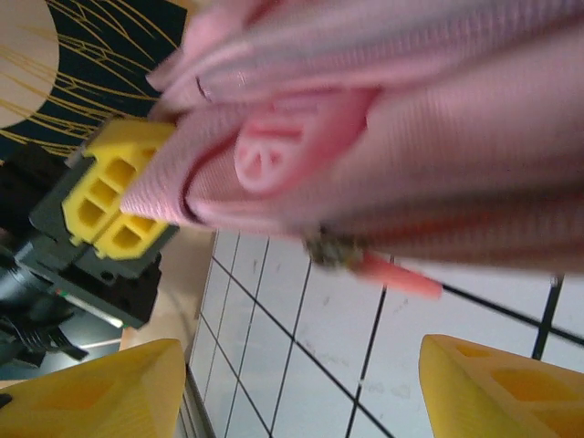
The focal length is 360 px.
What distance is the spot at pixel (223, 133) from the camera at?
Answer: 12.1 cm
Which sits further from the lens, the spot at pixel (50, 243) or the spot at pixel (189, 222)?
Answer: The spot at pixel (50, 243)
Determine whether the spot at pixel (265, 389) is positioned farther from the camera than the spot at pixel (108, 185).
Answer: Yep
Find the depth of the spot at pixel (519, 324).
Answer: 16.6 cm
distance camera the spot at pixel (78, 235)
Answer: 15.8 cm
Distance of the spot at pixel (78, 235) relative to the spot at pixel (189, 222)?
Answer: 7.3 cm
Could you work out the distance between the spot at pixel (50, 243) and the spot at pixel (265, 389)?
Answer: 28.3 cm
